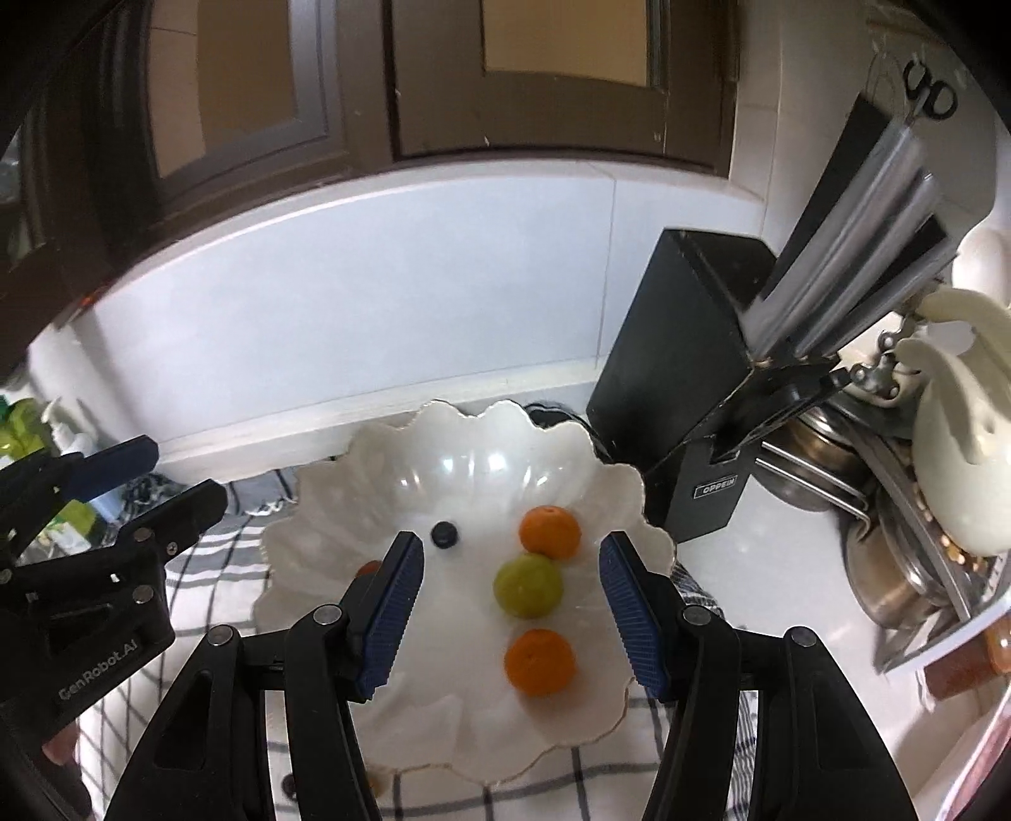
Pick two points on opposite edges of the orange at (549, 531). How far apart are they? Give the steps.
Actual size ≈ 4.7 cm
Edge pixels: (521, 522), (581, 541)
Size in the image = √((581 - 521)² + (541 - 522)²) = 63 px
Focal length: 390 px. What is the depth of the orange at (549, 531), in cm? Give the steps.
Distance from the camera = focal length · actual size / size in the image = 390 · 4.7 / 63 = 29.1 cm
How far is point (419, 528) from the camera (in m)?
0.314
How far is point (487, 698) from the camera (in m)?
0.215
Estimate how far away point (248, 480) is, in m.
0.348
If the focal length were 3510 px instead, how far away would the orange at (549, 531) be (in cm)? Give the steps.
Distance from the camera = focal length · actual size / size in the image = 3510 · 4.7 / 63 = 261.9 cm
